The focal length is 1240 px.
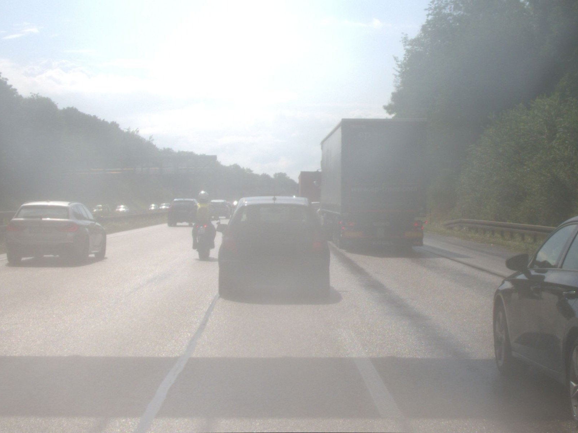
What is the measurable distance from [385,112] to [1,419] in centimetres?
2893

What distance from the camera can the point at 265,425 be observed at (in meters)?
8.42

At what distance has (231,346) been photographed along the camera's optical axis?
12.8 meters

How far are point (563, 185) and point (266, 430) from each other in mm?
43080

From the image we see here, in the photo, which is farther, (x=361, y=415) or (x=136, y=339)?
(x=136, y=339)

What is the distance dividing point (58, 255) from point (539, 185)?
31.2 metres

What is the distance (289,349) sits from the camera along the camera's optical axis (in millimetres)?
12618

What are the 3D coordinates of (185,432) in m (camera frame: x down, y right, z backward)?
(1.41, -0.68, -8.12)

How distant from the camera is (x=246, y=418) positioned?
28.3 feet

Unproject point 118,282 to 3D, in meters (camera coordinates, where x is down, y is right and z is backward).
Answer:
(1.19, -3.09, -22.45)

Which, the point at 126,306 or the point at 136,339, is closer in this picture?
the point at 136,339

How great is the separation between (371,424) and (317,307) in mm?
9215

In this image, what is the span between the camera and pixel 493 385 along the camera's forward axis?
10237mm

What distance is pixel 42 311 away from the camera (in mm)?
16602

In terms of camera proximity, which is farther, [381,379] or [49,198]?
[49,198]

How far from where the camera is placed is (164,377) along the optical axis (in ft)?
34.8

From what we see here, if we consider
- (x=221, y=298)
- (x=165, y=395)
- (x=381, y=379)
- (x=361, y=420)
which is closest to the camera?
(x=361, y=420)

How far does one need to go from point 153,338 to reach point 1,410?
4.40 metres

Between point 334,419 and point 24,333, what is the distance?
21.1 ft

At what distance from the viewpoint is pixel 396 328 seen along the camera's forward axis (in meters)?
14.5

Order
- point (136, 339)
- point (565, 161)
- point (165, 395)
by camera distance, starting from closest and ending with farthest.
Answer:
point (165, 395) → point (136, 339) → point (565, 161)

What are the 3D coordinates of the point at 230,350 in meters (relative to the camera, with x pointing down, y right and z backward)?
(1.36, -0.60, -12.61)

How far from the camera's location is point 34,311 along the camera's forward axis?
55.1 feet
